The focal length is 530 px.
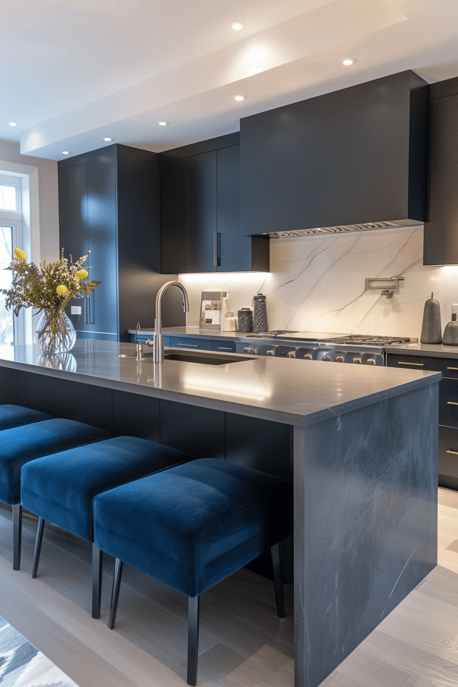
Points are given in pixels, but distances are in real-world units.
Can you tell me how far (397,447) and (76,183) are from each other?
469 cm

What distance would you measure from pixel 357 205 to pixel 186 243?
2.03 m

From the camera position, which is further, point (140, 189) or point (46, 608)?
point (140, 189)

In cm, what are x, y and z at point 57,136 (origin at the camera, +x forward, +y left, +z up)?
(493, 159, 192)

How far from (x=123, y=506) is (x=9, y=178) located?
4961mm

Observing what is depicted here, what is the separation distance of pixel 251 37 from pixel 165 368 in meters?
2.28

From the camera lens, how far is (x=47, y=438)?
241 centimetres

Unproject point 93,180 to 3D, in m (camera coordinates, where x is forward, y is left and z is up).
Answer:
(5.29, 1.34, 1.62)

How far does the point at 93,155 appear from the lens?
5.26m

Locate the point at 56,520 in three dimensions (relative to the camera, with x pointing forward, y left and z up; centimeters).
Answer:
(203, 65, -66)

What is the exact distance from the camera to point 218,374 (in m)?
2.10

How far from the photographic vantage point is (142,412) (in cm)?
252

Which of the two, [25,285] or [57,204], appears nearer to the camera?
[25,285]

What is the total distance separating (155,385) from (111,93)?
11.2 feet

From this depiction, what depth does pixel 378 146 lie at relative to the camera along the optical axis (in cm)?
333

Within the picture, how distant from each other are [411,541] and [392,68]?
265 cm

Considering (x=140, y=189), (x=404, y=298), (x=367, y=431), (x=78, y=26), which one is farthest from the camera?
(x=140, y=189)

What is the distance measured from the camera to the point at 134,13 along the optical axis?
306cm

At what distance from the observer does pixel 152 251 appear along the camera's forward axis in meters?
5.30

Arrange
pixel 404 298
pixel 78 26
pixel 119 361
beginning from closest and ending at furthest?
pixel 119 361 → pixel 78 26 → pixel 404 298

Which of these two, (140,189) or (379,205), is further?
(140,189)

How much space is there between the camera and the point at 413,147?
325cm

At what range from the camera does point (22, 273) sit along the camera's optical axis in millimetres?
2795
